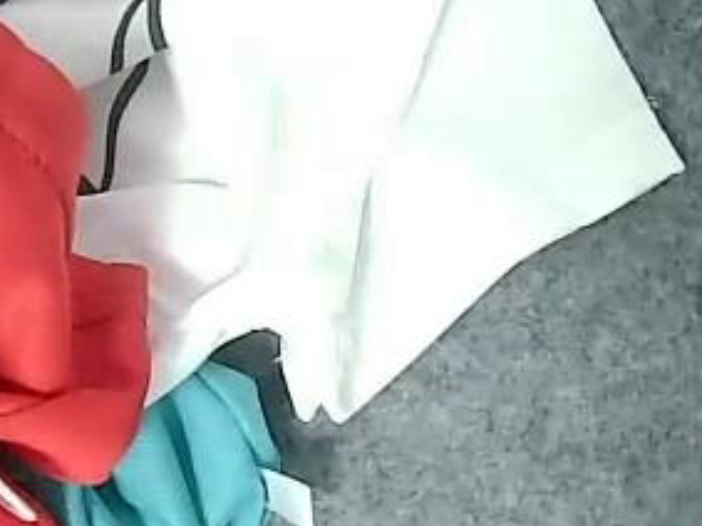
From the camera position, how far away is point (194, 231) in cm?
24.1

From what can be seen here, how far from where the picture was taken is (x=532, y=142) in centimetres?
24.7

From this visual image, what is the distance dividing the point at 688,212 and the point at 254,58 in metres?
0.100

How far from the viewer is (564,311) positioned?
249 mm

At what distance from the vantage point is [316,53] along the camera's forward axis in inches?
9.46

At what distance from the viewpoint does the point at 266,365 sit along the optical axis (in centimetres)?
25.2

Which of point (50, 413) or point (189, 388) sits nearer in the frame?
point (50, 413)

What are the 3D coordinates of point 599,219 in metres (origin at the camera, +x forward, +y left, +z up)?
(0.249, -0.055, 0.010)

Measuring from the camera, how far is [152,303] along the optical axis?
23.3 cm

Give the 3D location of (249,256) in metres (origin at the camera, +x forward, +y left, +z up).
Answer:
(0.236, 0.021, 0.001)

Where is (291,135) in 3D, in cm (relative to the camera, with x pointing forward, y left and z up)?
(24.0, 1.2, 2.6)

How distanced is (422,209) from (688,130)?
6.1 centimetres

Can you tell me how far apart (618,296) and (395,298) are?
50mm

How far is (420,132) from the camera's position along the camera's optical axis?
0.246 metres

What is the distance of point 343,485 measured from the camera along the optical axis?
0.253 meters

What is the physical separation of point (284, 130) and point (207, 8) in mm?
28

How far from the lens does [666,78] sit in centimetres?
24.8

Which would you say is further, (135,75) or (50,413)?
(135,75)

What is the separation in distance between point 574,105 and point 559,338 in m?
0.051

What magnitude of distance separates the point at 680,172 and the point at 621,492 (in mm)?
73

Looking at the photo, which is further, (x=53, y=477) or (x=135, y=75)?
(x=135, y=75)
